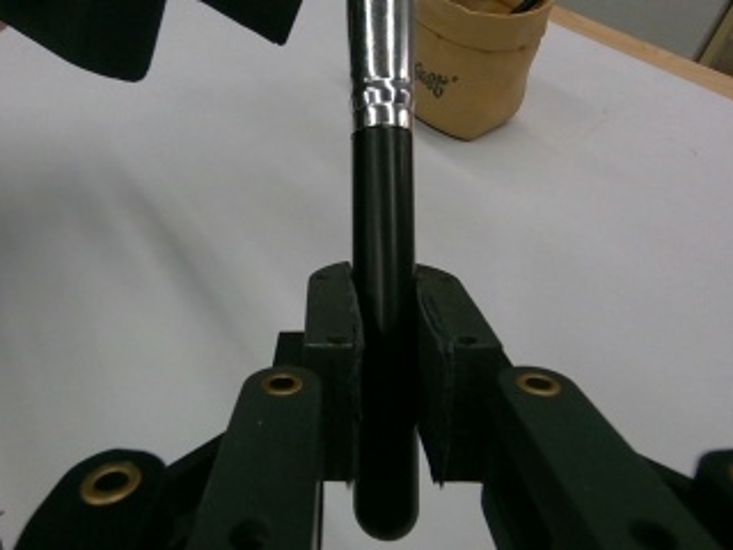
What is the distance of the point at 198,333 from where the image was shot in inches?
8.19

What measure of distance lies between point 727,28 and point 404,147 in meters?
1.54

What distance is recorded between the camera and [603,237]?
0.886 ft

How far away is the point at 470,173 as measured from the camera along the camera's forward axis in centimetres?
30.0

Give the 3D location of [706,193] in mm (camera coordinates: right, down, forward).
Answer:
(199, -48, 303)

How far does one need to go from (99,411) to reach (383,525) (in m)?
0.14

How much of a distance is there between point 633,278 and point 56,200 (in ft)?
0.98

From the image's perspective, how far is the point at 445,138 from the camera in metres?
0.32

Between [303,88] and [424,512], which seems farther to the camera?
[303,88]

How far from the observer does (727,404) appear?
0.679 ft

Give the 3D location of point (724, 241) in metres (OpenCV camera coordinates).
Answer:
(0.190, -0.018, 0.275)

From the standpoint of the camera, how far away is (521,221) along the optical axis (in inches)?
10.77

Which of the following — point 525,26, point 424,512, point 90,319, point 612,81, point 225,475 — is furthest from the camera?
point 612,81

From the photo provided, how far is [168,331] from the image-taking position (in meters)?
0.21

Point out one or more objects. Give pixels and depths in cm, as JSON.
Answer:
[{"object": "brush", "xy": [383, 230], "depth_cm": 8.1}]

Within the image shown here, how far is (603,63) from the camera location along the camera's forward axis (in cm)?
41.6

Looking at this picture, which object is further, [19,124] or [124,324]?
[19,124]

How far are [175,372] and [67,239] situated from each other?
0.10m
